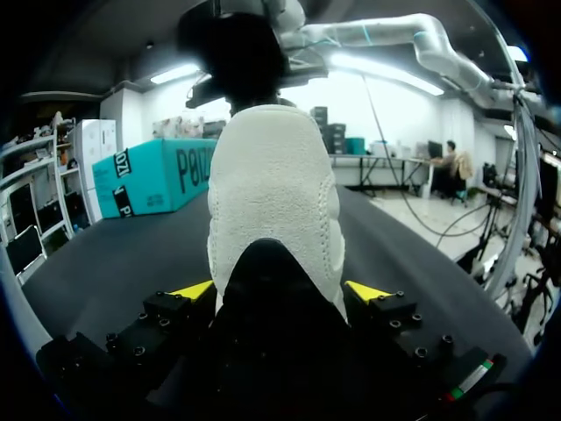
<question>distance camera the teal box at pixel (153,180)
A rough figure will do.</question>
<answer>The teal box at pixel (153,180) lies at roughly 316 mm from the camera.</answer>
<question>in the picture how much farther away point (155,216) is than the black table at pixel (132,264)
A rough figure will do.</question>
<answer>Compared with the black table at pixel (132,264), point (155,216) is farther from the lens by 167 mm.</answer>
<question>Looking at this photo, what's the depth of point (350,83)? A rough figure will do.</question>
<answer>Seen from the camera, point (350,83) lies at a depth of 2514 mm.</answer>
<question>Estimate the camera's range to point (166,99). A rough figure will do.</question>
<answer>Relative to the camera, point (166,99) sits at a depth of 2506 mm.</answer>
